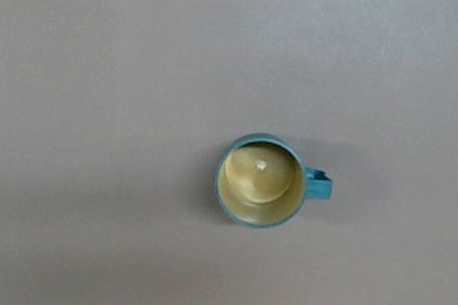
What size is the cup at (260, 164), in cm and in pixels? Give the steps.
Physical span ≈ 9.6 cm
Opposite edges: (245, 135), (290, 219)
Apparent span = √((290 - 245)² + (219 - 135)²) = 95 px
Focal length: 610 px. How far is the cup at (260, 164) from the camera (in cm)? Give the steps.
Distance = focal length · physical span / apparent span = 610 · 9.6 / 95 = 61.6 cm
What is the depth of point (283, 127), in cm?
63.2
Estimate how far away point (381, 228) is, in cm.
64.6
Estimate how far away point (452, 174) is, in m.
0.634
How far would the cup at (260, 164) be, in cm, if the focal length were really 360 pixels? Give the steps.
Distance = focal length · physical span / apparent span = 360 · 9.6 / 95 = 36.4 cm
